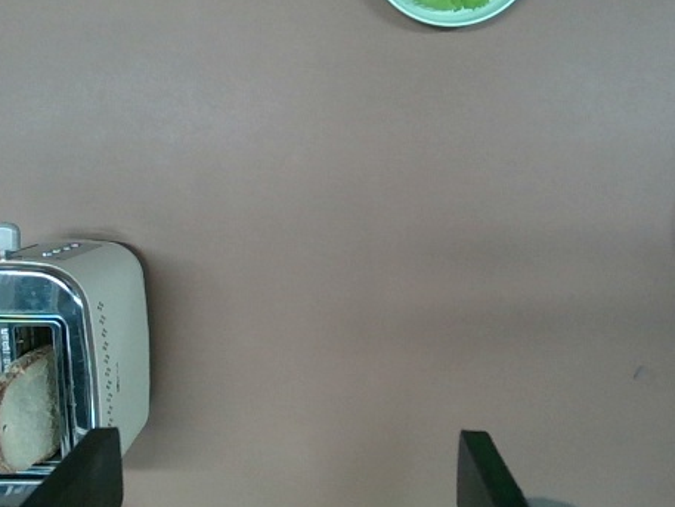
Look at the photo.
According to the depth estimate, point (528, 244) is 68.4 cm from the camera.
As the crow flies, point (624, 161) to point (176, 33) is 53.6 cm.
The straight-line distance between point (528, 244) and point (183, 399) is 46.0 cm.
